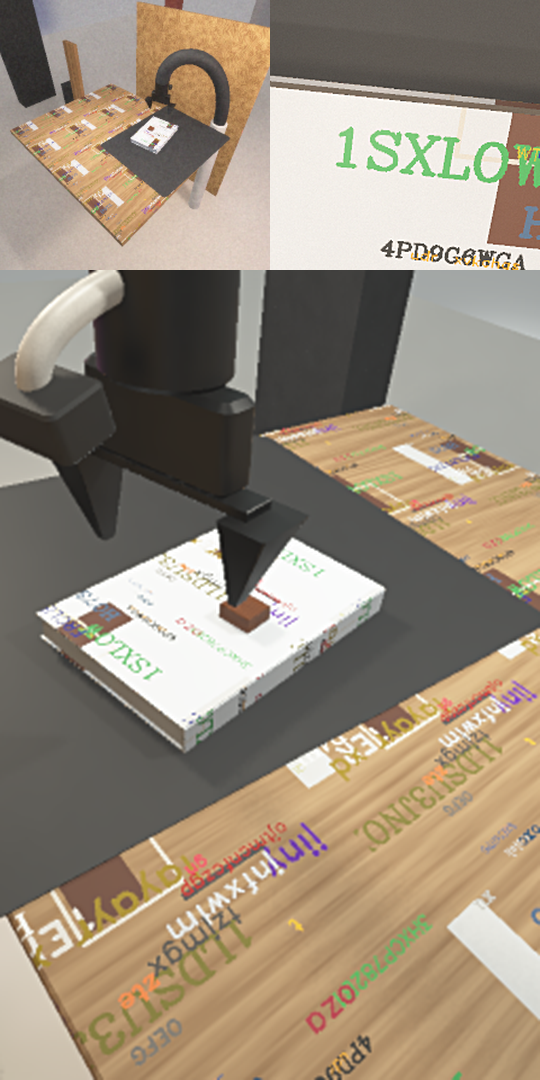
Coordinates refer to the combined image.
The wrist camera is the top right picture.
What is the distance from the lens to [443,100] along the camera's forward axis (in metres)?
0.20

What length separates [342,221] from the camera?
19.3cm

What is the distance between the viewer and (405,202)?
0.633 feet

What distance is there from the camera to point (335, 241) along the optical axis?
0.638 ft

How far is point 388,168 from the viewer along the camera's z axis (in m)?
0.19

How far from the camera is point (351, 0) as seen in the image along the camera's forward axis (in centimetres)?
19.6
